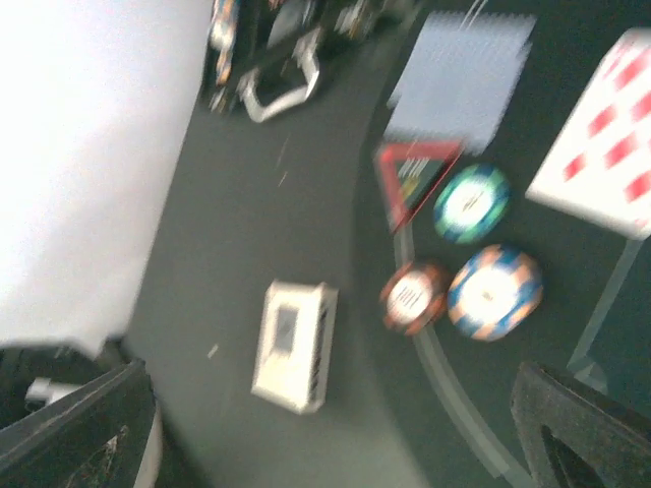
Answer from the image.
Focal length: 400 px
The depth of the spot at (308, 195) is 0.364 metres.
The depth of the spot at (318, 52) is 0.364 metres.
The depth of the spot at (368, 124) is 0.326 metres.
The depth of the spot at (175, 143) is 0.638 metres.
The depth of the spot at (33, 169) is 0.541 metres.
